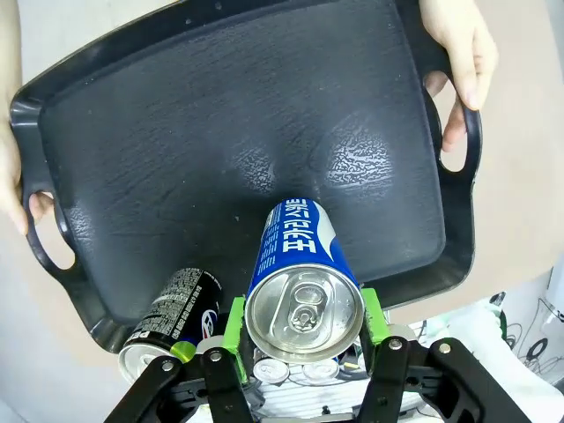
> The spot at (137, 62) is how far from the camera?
around 8.8 inches
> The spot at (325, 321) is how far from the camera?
around 5.5 inches
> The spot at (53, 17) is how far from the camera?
around 14.5 inches
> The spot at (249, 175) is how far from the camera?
around 9.9 inches
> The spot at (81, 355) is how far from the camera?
around 23.8 inches
